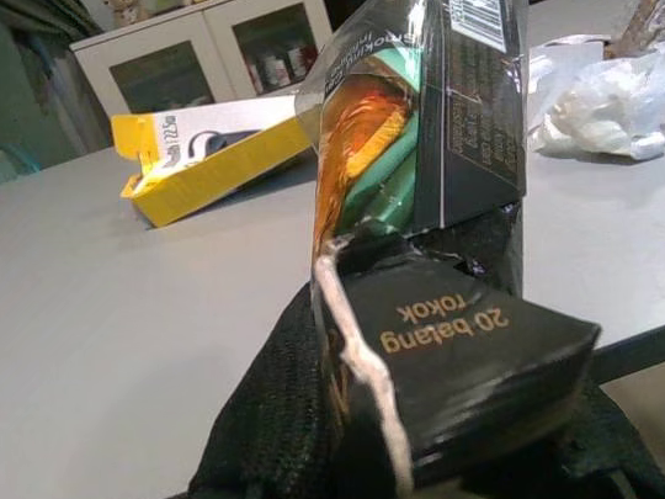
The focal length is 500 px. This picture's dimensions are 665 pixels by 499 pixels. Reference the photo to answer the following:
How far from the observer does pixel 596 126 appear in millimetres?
252

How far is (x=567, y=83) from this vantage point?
317mm

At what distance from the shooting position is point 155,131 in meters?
0.40

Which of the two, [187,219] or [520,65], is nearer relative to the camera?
[520,65]

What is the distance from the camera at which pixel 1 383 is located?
0.810 feet

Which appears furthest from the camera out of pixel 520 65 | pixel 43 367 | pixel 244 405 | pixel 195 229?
pixel 195 229

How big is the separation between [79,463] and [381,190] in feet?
0.57

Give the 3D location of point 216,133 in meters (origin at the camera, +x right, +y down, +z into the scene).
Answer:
(-0.091, -0.091, 0.404)

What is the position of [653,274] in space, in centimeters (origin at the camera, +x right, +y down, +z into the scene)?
(11.9, 0.9, 17.9)

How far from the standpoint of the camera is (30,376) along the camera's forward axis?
0.24 m

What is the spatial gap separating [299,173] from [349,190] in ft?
1.02

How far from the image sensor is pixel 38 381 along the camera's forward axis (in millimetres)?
240

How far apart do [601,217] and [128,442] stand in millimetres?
216

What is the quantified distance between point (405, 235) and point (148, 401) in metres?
0.17

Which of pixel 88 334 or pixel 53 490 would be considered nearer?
pixel 53 490

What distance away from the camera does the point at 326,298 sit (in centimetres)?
6.2

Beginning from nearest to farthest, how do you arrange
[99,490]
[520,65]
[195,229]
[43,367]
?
1. [520,65]
2. [99,490]
3. [43,367]
4. [195,229]

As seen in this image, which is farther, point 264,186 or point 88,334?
point 264,186

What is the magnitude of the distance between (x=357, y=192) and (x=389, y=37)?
0.130 ft

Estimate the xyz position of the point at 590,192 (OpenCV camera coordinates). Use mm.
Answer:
(127, -28, 241)

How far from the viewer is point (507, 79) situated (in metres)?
0.10

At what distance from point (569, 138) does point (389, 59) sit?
0.680 ft

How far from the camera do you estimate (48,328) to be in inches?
11.19
